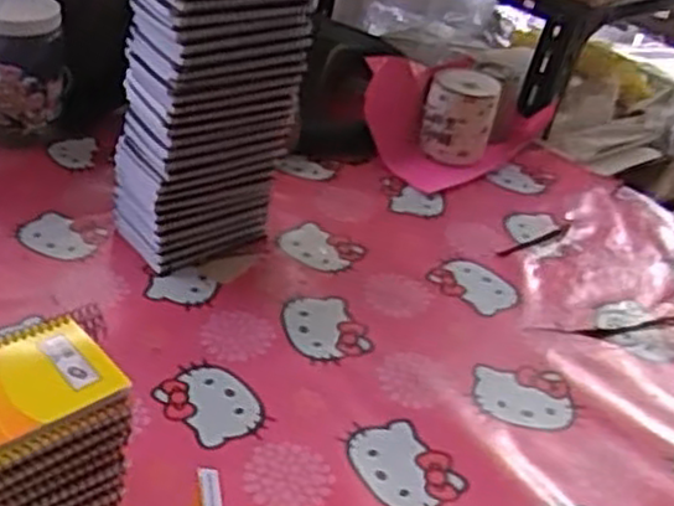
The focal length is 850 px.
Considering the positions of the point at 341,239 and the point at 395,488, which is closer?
the point at 395,488

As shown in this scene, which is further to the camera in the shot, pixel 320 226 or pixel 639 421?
pixel 320 226

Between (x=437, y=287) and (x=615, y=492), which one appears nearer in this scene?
(x=615, y=492)

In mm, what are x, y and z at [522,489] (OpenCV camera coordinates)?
(129, 170, 676)

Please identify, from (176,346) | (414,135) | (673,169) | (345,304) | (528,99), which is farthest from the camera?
(673,169)

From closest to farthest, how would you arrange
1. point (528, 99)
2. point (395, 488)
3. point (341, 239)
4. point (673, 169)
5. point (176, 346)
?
1. point (395, 488)
2. point (176, 346)
3. point (341, 239)
4. point (528, 99)
5. point (673, 169)

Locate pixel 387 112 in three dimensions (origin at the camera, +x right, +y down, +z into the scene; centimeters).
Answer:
(5.8, -17.6, 108.0)

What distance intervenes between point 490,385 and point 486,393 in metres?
0.011

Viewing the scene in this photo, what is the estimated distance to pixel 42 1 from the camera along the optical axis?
89.0 cm

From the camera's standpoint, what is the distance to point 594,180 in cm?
108.1

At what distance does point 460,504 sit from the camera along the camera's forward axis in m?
0.654

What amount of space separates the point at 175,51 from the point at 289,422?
0.309m

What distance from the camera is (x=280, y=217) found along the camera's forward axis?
938 mm

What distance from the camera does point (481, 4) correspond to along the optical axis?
5.634 ft

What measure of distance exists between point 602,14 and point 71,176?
26.92 inches

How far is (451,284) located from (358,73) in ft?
1.521

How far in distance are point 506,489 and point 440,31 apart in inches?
41.77

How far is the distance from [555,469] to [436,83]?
19.84 inches

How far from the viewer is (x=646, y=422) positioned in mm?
768

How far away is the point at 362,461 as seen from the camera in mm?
665

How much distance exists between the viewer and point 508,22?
176.4 cm

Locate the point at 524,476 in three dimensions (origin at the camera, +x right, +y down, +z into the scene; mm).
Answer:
(134, 164, 688)

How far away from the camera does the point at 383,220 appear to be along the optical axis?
948 millimetres
